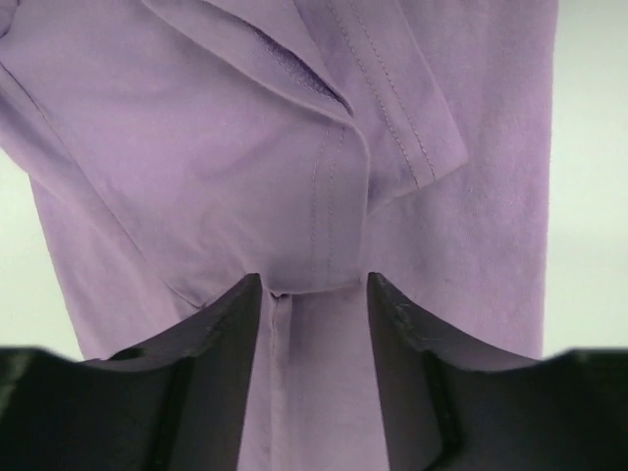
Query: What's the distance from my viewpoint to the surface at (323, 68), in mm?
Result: 138 millimetres.
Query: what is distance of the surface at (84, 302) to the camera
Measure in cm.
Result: 20.4 centimetres.
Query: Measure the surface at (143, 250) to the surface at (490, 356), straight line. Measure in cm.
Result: 15.8 centimetres.
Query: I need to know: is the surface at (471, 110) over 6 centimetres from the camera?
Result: Yes.
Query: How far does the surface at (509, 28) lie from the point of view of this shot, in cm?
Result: 12.7 centimetres.
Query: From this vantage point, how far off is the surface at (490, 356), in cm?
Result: 7.1 centimetres.
